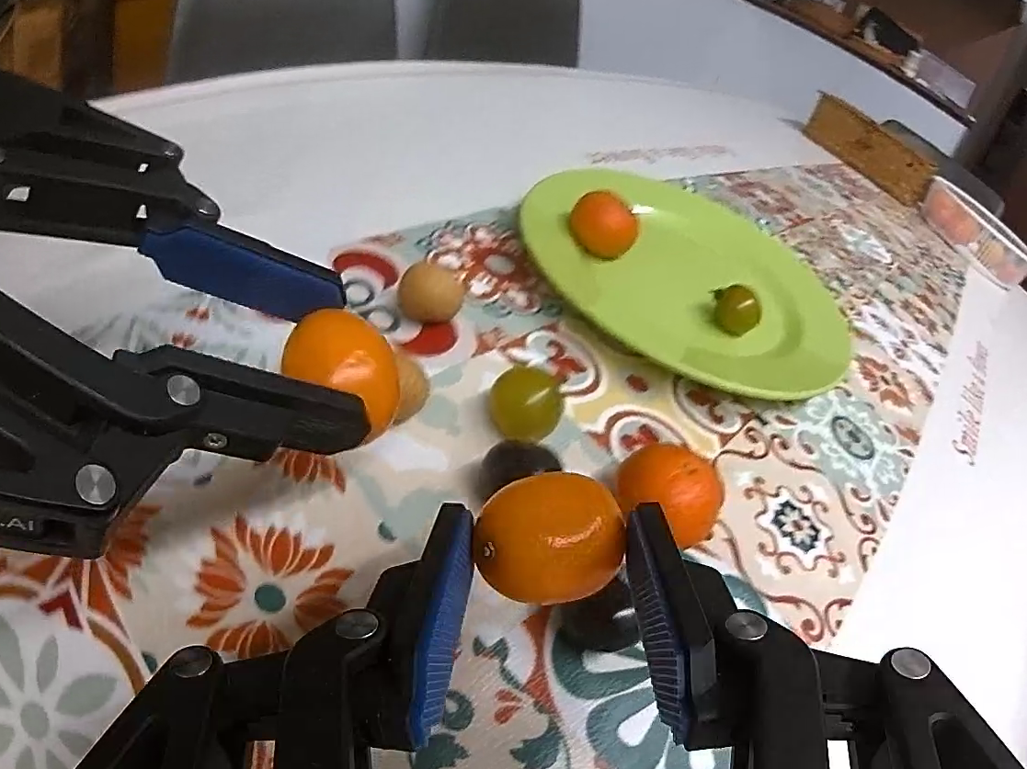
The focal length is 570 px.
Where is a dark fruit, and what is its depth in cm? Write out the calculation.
Pixel: (507, 460)
Opposite edges: (479, 476), (549, 449)
Span in pixels = sqrt((549 - 479)**2 + (476 - 449)**2) = 75 px
True span ~ 2.5 cm
Distance = focal length * true span / span in pixels = 570 * 2.5 / 75 = 19.0 cm
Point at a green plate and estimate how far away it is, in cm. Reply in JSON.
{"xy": [651, 299], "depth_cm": 31.3}
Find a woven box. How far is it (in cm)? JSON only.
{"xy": [840, 129], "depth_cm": 88.7}
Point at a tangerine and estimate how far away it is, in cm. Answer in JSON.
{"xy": [335, 348], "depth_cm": 13.0}
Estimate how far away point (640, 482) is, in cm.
18.7
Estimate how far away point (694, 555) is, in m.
0.20
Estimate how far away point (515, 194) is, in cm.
37.0
